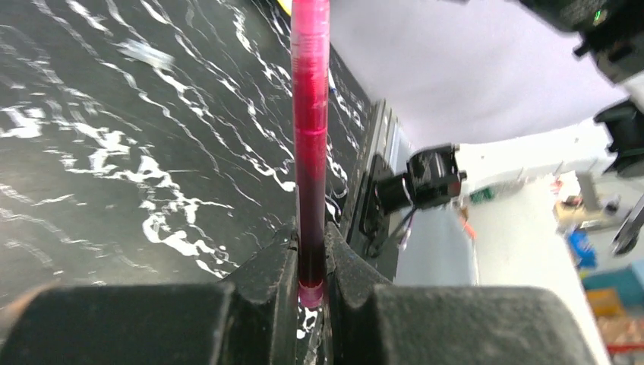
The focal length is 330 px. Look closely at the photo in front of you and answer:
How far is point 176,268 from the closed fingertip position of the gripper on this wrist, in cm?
17.1

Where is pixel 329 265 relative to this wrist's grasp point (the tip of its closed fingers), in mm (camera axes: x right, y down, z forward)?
(6, 4, -58)

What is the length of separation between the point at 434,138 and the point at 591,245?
8.145 feet

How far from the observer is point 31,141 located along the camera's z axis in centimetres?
21.8

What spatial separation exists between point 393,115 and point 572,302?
7.058ft

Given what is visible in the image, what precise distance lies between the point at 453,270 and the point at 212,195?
0.678 metres

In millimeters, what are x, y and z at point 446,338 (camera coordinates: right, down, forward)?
(12, 14, 31)

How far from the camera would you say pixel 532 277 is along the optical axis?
2.298m

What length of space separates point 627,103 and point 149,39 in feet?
1.960

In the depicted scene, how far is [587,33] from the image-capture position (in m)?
0.263

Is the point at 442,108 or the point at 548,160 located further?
the point at 442,108

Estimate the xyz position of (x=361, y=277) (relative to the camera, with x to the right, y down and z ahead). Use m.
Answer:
(0.011, 0.023, 0.081)

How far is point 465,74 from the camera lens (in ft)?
2.254

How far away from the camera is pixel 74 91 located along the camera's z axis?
0.250 meters

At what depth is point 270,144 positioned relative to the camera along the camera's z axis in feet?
1.353

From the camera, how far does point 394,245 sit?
0.589m

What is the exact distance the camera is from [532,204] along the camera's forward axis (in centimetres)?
267.9

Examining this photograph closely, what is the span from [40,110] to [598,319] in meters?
2.771

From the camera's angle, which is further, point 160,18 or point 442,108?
point 442,108

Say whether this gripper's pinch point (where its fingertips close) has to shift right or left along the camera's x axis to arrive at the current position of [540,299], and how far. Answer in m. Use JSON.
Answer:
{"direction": "right", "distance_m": 0.026}

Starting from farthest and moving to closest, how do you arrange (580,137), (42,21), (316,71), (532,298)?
(580,137)
(42,21)
(316,71)
(532,298)

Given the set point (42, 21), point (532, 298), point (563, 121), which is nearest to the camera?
point (532, 298)

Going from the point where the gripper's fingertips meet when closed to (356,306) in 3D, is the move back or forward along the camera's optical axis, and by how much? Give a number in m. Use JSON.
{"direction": "back", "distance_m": 0.109}

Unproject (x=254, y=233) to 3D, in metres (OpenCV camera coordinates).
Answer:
(-0.065, 0.051, 0.346)

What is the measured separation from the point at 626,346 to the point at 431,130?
2140 mm

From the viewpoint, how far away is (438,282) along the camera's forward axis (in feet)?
2.289

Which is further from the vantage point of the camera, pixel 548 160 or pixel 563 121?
pixel 563 121
